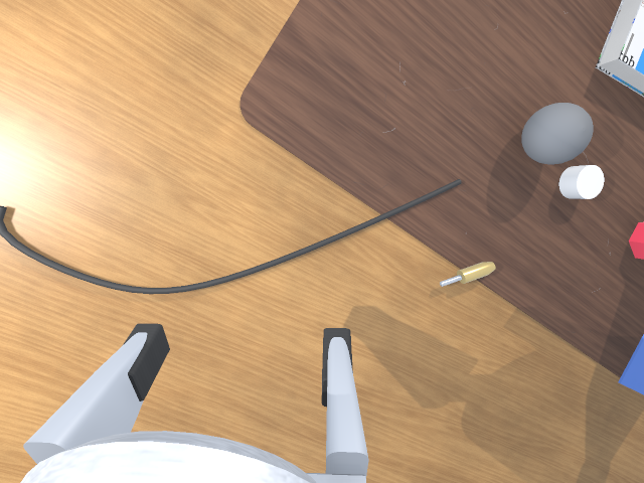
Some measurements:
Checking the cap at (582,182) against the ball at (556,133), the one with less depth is the ball.
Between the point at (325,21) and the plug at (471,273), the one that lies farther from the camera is the plug at (471,273).
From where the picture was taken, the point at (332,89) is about 231 mm away.
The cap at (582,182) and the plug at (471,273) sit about 113 mm from each other.
